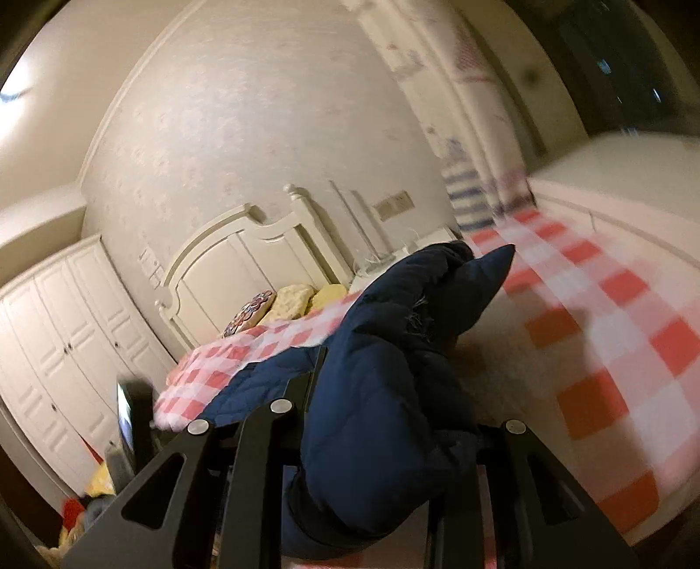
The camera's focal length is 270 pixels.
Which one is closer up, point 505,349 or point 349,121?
The closer one is point 505,349.
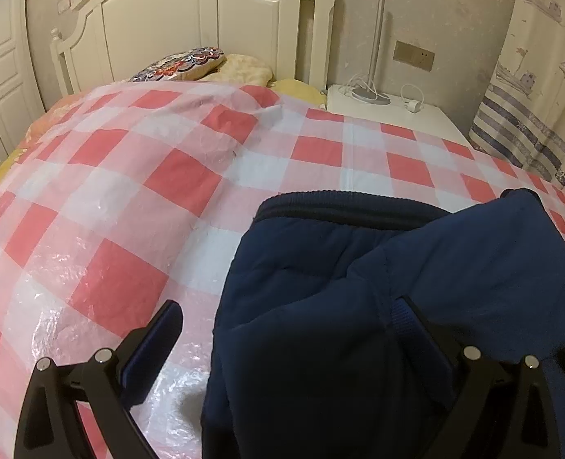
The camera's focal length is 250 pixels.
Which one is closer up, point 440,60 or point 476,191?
The closer one is point 476,191.
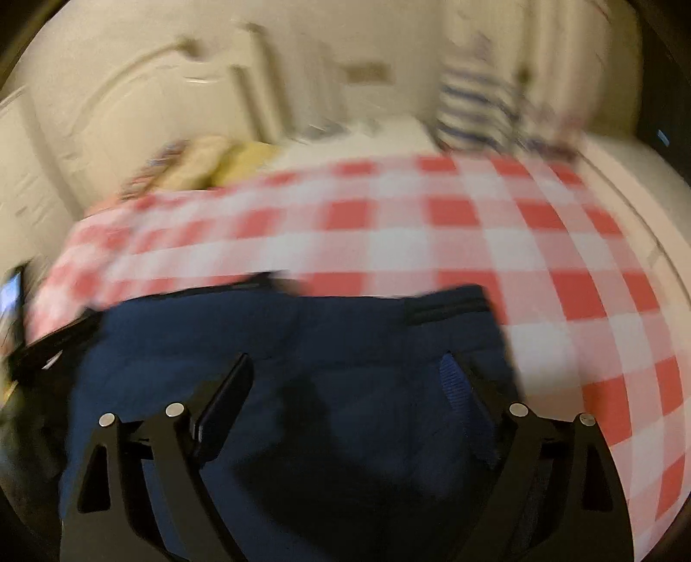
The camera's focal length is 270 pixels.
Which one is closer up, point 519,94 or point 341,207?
The closer one is point 341,207.
